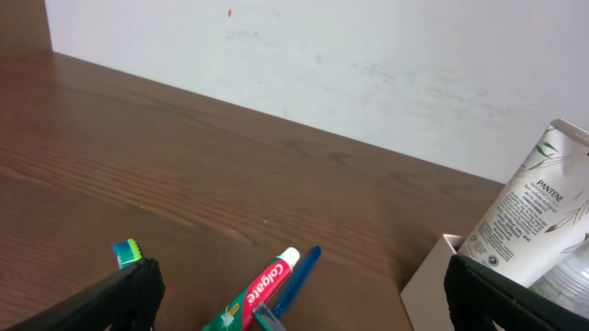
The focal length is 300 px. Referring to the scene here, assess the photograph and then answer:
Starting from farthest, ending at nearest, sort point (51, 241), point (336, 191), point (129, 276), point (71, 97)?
point (71, 97), point (336, 191), point (51, 241), point (129, 276)

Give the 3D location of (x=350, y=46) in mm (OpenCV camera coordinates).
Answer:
(96, -217, 537)

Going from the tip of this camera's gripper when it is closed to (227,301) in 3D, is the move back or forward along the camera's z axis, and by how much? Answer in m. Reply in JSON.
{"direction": "forward", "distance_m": 0.167}

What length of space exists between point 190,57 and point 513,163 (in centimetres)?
68.9

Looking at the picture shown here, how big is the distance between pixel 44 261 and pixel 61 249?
0.59 inches

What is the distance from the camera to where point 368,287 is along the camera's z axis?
315mm

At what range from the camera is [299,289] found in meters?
0.29

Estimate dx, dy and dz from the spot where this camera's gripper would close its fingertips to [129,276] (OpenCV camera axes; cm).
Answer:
(-4.3, -0.5, -1.7)

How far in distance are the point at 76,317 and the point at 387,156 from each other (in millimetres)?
590

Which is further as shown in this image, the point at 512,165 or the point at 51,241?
the point at 512,165

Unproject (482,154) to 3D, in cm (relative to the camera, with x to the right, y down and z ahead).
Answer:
(38.3, -2.6, 61.1)

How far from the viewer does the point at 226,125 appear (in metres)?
0.54

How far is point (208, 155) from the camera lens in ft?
1.46

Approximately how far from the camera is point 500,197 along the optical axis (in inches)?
9.21

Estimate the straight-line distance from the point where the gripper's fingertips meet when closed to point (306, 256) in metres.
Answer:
0.24

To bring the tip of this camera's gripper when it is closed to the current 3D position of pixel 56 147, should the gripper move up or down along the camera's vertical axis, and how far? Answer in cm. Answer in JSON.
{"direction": "up", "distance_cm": 5.8}

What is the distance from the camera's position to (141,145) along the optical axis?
421 mm

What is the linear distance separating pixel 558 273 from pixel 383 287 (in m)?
0.15

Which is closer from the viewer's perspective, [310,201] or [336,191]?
[310,201]

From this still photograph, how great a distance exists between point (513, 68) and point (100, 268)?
66.8 centimetres

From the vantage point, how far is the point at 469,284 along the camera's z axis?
0.08 metres

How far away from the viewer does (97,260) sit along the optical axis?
0.26 metres

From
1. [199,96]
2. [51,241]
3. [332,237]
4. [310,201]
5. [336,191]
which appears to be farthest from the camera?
[199,96]

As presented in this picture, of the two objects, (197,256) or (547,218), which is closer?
(547,218)

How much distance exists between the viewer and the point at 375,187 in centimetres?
49.1

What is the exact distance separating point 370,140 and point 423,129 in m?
0.11

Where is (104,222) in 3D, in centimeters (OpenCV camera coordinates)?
(-19.3, 5.7, 29.7)
